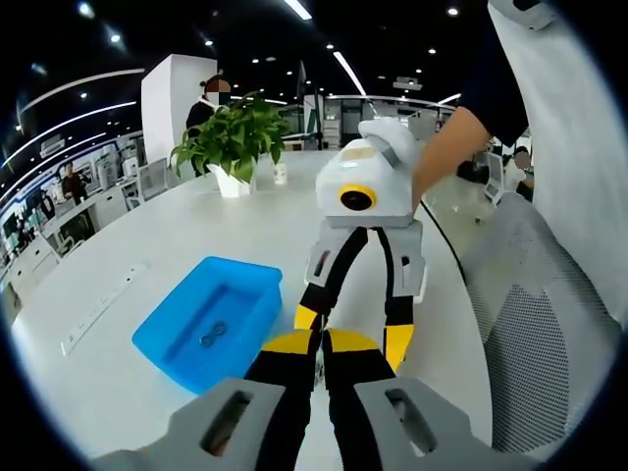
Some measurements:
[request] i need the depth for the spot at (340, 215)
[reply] 0.168 m
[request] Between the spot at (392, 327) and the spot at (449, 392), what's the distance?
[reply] 0.116 m
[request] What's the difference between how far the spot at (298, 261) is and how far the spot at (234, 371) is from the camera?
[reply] 0.192 m
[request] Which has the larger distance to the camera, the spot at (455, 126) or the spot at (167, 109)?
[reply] the spot at (167, 109)
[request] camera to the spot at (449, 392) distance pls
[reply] 0.130 m
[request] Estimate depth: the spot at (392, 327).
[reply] 0.138 m
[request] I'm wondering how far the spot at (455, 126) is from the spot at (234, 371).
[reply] 0.367 m
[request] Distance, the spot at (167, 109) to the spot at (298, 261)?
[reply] 3.270 m
